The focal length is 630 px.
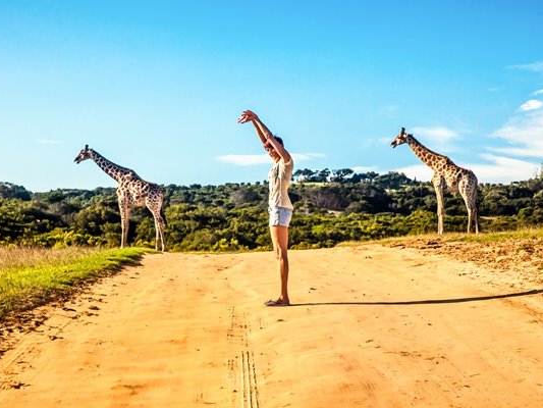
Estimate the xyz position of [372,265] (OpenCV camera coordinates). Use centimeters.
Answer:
(201, 123, 1253)

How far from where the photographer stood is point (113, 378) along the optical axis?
5102mm

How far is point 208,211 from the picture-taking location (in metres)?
38.7

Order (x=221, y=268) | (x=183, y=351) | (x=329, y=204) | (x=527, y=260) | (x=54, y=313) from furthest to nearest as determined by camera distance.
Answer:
(x=329, y=204) → (x=221, y=268) → (x=527, y=260) → (x=54, y=313) → (x=183, y=351)

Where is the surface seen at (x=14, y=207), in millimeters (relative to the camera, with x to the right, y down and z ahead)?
(-15673, 219, 38724)

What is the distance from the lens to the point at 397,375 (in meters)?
4.99

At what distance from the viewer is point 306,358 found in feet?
18.1

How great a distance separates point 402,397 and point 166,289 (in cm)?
590

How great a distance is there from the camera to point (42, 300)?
323 inches

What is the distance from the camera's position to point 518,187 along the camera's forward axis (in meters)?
47.2

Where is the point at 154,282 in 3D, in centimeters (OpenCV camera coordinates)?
(-201, 134, 1084)

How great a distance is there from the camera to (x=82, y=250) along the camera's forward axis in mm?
16781

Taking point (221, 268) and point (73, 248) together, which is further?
point (73, 248)

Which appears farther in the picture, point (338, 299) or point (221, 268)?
point (221, 268)

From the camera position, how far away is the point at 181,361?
5.59m

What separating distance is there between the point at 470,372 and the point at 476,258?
7.15 meters

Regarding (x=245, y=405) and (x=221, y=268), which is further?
(x=221, y=268)

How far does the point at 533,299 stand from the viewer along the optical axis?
7.95 meters

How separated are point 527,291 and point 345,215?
1349 inches

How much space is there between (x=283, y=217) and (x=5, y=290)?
390 cm

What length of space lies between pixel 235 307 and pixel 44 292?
105 inches

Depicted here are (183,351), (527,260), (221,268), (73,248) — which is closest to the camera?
(183,351)

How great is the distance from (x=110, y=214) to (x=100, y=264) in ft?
73.6
